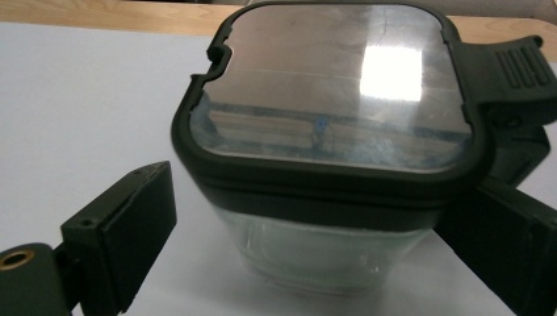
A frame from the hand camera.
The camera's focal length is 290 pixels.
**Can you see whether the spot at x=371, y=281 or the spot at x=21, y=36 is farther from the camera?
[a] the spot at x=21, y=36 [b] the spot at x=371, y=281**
[a] the spot at x=21, y=36

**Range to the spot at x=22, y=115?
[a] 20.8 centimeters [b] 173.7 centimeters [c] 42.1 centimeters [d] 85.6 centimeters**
[a] 20.8 centimeters

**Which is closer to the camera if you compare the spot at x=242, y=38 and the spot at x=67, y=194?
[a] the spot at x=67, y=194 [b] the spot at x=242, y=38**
[b] the spot at x=242, y=38

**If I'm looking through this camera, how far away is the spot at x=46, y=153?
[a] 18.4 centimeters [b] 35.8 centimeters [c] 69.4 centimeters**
[a] 18.4 centimeters

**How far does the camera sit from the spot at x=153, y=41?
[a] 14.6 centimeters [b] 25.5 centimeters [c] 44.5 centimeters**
[b] 25.5 centimeters

